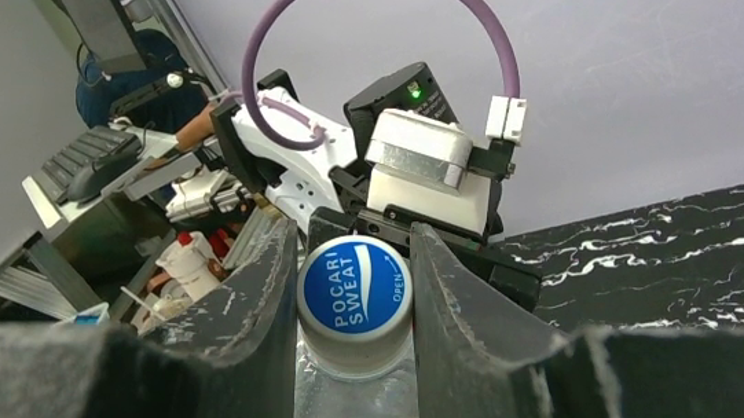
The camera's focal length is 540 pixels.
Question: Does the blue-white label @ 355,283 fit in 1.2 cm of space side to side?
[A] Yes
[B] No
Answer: B

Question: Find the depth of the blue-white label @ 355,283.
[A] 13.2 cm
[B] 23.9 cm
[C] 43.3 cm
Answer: A

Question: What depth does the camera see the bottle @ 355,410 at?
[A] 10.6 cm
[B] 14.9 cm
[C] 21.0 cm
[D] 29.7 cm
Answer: B

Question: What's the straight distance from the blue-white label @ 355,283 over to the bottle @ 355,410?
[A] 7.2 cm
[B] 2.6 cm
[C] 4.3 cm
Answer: C

